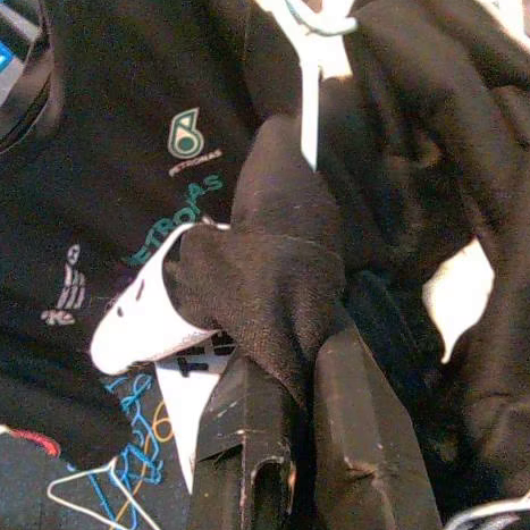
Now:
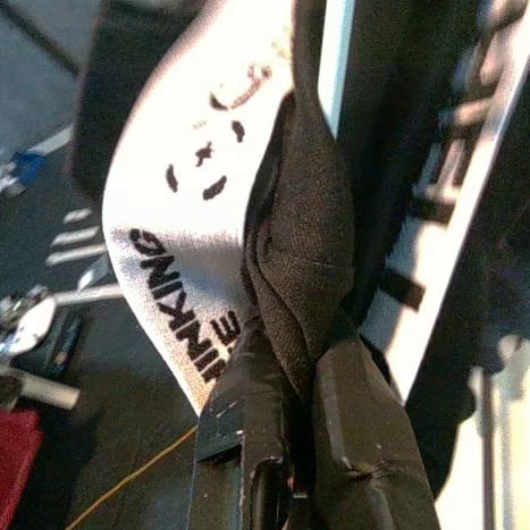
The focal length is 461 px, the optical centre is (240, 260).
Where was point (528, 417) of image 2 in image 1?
hidden
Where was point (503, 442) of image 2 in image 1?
hidden
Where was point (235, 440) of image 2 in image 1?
on the gripper
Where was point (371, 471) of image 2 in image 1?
on the gripper
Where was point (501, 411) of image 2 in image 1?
hidden
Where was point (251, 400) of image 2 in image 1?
on the gripper
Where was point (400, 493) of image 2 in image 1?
on the gripper
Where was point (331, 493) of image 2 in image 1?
on the gripper
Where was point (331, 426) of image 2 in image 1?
on the gripper
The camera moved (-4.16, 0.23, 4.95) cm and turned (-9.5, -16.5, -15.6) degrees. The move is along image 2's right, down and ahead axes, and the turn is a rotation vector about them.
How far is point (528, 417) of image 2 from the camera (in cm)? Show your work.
Same point in image 1: hidden, so can't triangulate
Estimated depth ≈ 65.7 cm
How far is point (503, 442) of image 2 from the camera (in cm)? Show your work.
Same point in image 1: hidden, so can't triangulate
Estimated depth ≈ 65.8 cm
